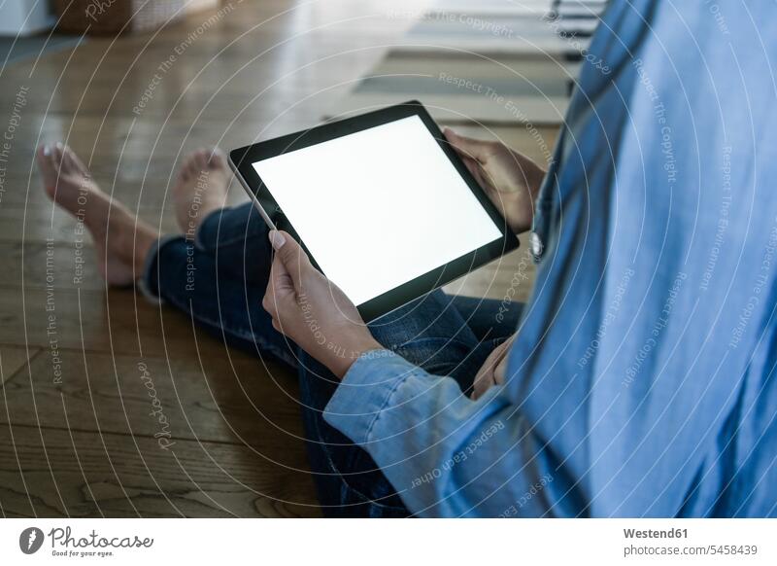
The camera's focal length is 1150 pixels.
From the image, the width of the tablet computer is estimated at 181 mm.
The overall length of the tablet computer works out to 260 mm.
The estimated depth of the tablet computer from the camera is 1019 mm.
